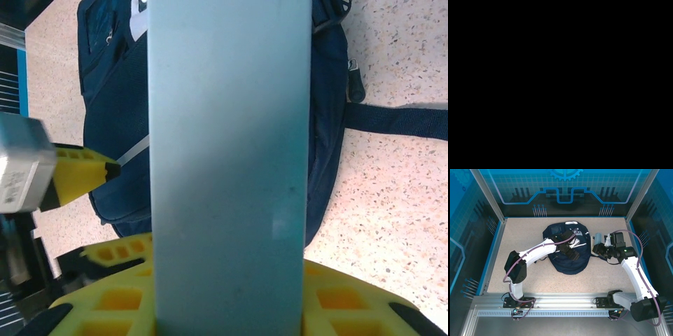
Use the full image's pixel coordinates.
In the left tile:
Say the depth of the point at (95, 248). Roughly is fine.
Approximately 7 inches

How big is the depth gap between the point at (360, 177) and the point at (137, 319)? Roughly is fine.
Approximately 8 inches

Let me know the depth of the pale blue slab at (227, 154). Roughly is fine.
Approximately 2 inches

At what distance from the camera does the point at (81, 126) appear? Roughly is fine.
Approximately 21 inches

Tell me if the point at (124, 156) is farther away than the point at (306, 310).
Yes

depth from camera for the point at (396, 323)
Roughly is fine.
Approximately 2 inches

